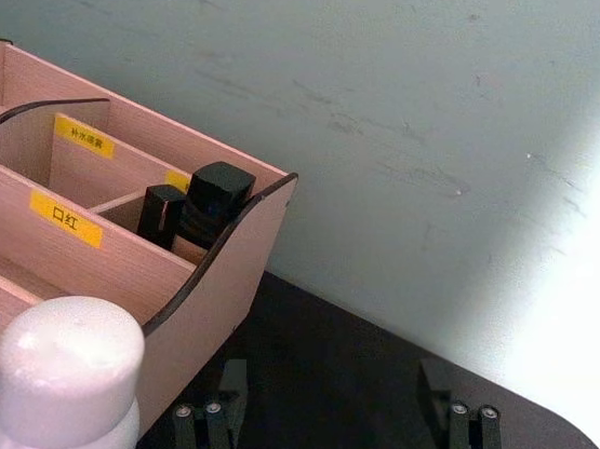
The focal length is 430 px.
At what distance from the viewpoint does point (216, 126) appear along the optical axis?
0.43 m

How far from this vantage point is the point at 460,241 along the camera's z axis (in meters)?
0.39

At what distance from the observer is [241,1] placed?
0.38m

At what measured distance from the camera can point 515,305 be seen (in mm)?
395

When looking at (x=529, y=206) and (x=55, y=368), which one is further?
(x=529, y=206)

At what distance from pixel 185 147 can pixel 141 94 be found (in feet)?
0.50

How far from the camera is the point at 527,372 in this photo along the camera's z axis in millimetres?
412

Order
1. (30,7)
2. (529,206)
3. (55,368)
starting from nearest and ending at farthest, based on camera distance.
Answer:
(55,368) → (529,206) → (30,7)

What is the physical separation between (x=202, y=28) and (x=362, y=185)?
0.683 feet

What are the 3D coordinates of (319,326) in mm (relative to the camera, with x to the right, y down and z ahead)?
(18, 95, 391)

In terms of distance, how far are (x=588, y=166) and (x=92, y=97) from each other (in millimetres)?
407

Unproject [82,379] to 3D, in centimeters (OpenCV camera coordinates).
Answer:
(-5.4, 3.9, 10.6)

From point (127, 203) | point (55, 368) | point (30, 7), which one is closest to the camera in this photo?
point (55, 368)

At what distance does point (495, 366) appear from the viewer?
1.377 ft

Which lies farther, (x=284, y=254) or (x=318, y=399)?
(x=284, y=254)

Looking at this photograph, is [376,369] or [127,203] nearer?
[127,203]

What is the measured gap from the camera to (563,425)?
0.38 meters

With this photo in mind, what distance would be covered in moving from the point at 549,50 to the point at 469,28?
0.205ft

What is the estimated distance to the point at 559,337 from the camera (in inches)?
15.40

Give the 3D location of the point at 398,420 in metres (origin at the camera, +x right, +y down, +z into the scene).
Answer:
(0.076, 0.152, 0.322)

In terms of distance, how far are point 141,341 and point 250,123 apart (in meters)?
0.32

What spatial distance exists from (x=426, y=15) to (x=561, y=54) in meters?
0.11

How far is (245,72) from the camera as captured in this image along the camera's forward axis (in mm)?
403
